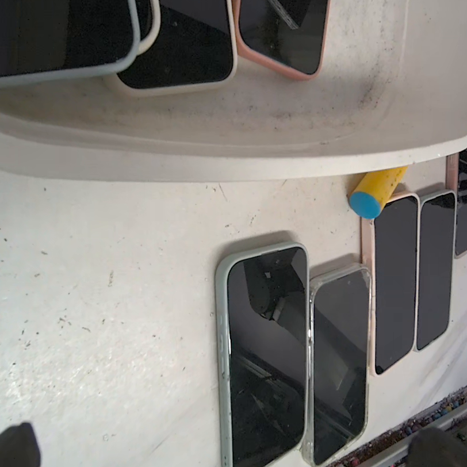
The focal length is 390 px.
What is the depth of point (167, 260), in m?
0.222
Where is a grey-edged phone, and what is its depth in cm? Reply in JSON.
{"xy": [438, 204], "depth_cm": 38.7}
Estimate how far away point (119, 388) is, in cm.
21.3
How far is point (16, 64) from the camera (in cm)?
14.3
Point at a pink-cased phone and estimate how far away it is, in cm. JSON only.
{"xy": [246, 51], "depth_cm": 22.4}
